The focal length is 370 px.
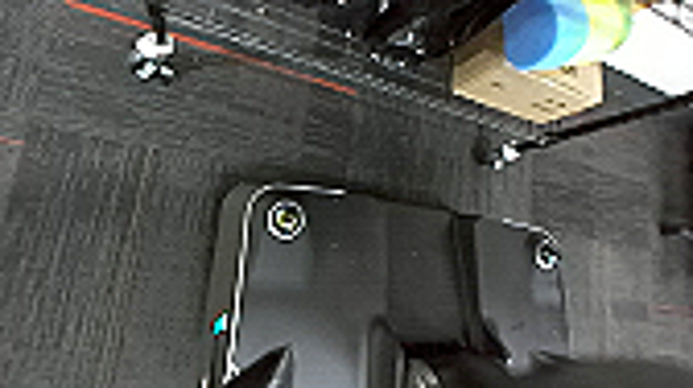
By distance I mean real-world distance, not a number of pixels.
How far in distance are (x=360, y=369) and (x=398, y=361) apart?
0.059m

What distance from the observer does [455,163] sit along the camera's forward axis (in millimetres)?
1041

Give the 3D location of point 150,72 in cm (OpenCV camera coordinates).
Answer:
(-35.5, -24.5, 68.4)

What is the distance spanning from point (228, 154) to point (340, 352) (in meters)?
0.475

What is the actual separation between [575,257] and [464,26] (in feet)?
3.053

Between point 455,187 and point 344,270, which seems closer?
point 344,270

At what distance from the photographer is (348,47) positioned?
35.47 inches

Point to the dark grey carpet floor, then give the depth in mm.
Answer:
(92, 229), 663 mm

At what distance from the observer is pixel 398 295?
2.030 ft

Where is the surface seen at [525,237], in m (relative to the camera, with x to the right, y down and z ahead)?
(0.367, 0.066, 0.737)

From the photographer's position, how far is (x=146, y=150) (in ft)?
2.356

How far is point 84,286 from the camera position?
648 mm

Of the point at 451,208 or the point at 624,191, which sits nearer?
the point at 451,208

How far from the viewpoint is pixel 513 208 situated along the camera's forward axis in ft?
3.653

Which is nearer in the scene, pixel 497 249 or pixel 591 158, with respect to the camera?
pixel 497 249

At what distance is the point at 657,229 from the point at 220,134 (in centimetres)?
160.4

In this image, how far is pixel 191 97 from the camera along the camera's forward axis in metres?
0.763

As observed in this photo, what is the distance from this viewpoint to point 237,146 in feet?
2.606
